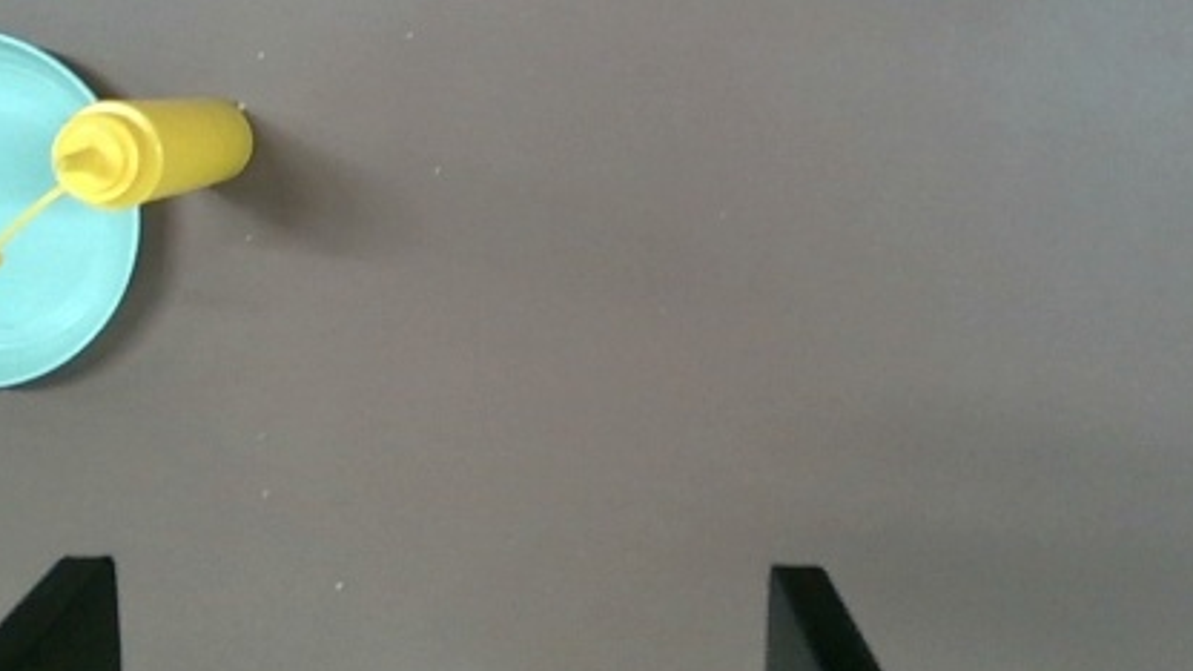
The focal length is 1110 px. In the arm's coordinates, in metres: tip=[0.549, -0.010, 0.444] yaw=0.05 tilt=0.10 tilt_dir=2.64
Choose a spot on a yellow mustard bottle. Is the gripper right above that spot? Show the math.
Yellow mustard bottle: at (164, 150)
Spot straight below the gripper: (563, 242)
Error right in the picture ~ -0.179 m
Error up in the picture ~ 0.055 m
Picture right, in the arm's axes = (cos(yaw), sin(yaw)) = (cos(0.05), sin(0.05)) = (0.999, 0.050)
Picture up, in the arm's axes = (-sin(yaw), cos(yaw)) = (-0.050, 0.999)
Move = error right * picture right + error up * picture up = -0.179 * (0.999, 0.050) + 0.055 * (-0.050, 0.999) = (-0.182, 0.046) m
Target = tip + move = (0.549, -0.010) + (-0.182, 0.046) = (0.367, 0.036) m
Distance to move = sqrt((-0.182)**2 + 0.046**2) = 0.188 m
Lined up (within 0.02 m)? 0.188 >= 0.02, so no
